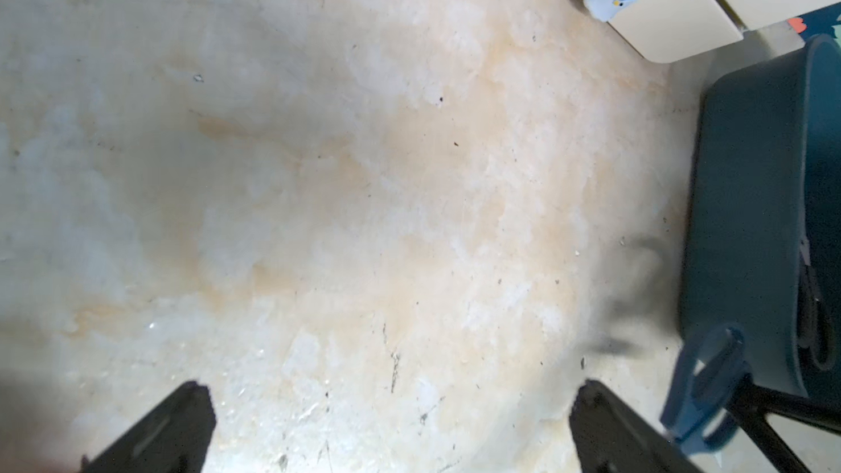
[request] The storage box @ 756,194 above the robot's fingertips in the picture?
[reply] yes
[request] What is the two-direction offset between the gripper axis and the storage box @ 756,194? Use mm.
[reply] right 228 millimetres / down 28 millimetres
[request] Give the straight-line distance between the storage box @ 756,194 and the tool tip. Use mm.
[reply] 276 millimetres
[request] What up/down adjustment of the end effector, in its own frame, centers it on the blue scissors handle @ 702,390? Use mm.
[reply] down 83 millimetres
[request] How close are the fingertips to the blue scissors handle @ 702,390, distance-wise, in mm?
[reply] 182 millimetres
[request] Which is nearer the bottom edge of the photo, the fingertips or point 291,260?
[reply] the fingertips
